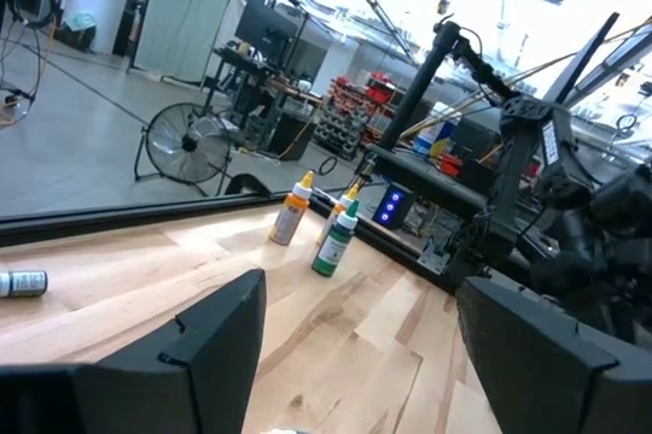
[INFO] the white-tipped bottle @ (17, 283) left-right relation to gripper: left
[INFO] the white-tipped bottle @ (17, 283) along-axis offset from the gripper tips: 165 mm
